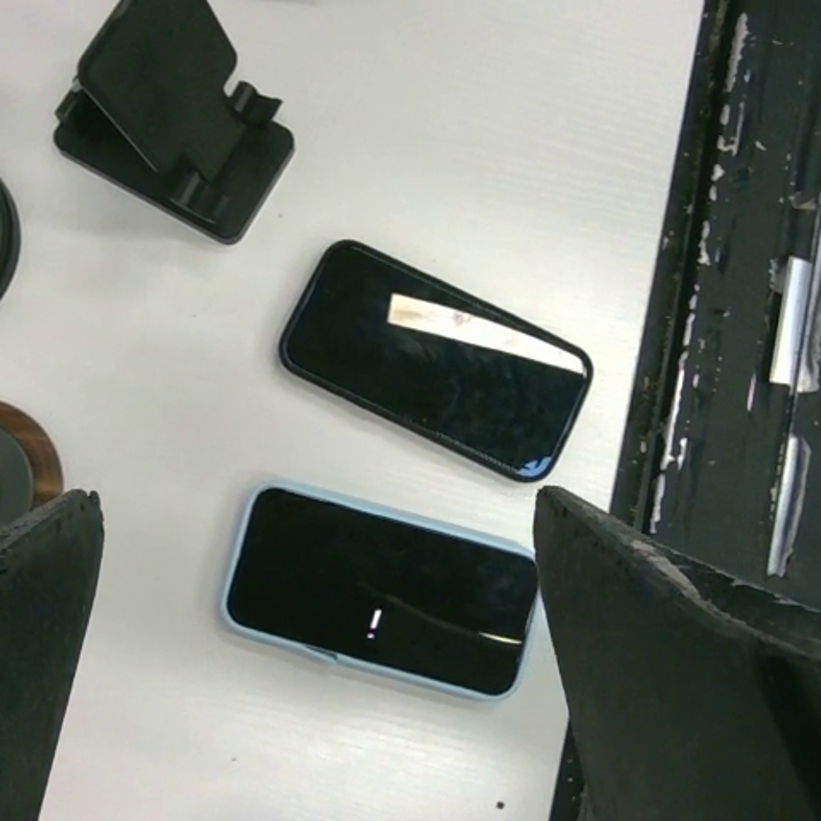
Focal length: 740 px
Does the phone stand at 183,141 fall inside the right half of the frame?

no

If this photo were mirrored left to right, would the phone stand at 183,141 end up on the left half?

no

